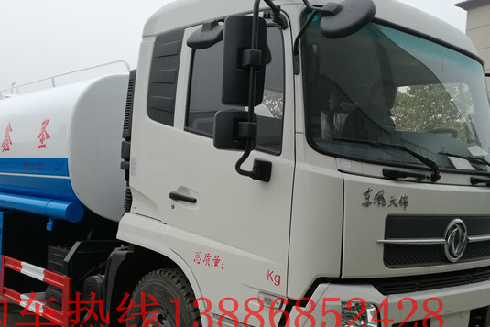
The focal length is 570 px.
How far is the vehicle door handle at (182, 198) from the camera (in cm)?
347.0
